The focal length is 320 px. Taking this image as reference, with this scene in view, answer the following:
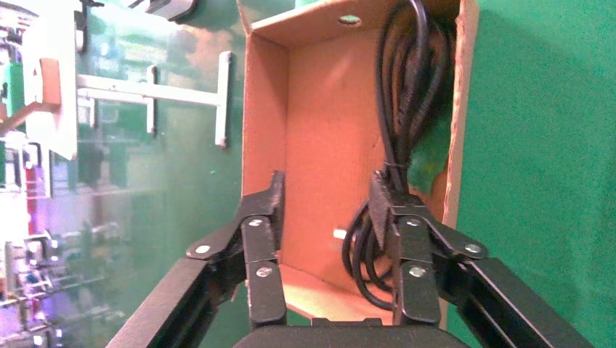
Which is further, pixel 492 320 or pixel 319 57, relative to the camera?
pixel 319 57

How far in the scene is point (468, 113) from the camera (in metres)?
0.220

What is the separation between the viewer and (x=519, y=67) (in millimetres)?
200

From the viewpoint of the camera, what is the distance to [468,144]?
221mm

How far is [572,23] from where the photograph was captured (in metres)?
0.182

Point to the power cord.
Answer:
[406,101]

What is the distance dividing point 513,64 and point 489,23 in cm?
3.2

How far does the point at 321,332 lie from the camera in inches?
2.64

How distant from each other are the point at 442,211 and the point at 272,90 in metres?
0.194

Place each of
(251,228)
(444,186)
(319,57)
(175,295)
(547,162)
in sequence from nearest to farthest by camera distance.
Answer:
(175,295) < (251,228) < (547,162) < (444,186) < (319,57)

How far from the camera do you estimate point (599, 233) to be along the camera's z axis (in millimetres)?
180

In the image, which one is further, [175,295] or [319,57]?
[319,57]

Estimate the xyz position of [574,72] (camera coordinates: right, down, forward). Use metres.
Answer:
(0.155, -0.062, 0.183)

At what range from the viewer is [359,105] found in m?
0.273

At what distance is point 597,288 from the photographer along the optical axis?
18.0 cm

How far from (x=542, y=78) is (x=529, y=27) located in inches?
1.34

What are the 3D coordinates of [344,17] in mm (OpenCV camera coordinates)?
(28, -126, 247)

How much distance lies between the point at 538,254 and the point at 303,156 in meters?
0.205
